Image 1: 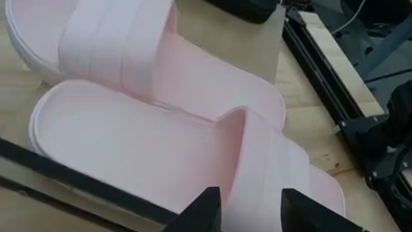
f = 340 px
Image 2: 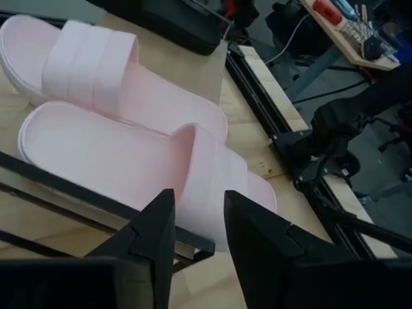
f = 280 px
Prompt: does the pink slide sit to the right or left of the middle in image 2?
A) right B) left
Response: B)

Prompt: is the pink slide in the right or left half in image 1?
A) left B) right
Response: A)

